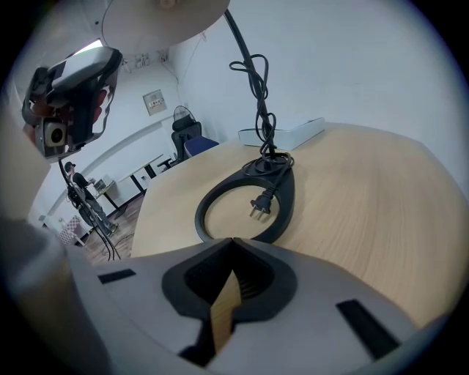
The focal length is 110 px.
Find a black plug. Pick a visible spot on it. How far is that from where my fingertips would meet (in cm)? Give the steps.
Where the fingertips would meet: pixel (229, 235), depth ≈ 10.7 cm
Black plug: pixel (261, 205), depth ≈ 14.6 cm
Forward = object depth - fingertip depth = 14.6 - 10.7 = 3.9 cm
Right of the fingertips ≈ 4.1 cm
Down from the fingertips ≈ -2.4 cm
Distance = √(forward² + right² + down²) = √(3.9² + 4.1² + (-2.4)²) = 6.1 cm
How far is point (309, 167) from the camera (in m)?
0.207
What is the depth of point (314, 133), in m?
0.350
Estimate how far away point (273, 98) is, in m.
0.739
